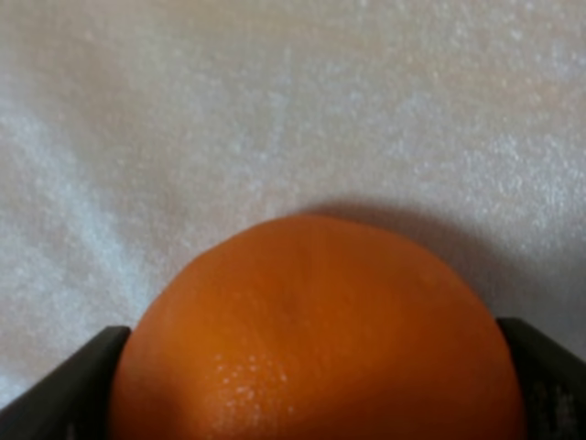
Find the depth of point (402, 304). Approximately 8.2 centimeters.
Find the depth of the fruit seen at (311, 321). Approximately 7.9 centimeters.
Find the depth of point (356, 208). Approximately 11.3 centimeters.
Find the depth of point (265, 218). Approximately 11.6 centimeters.
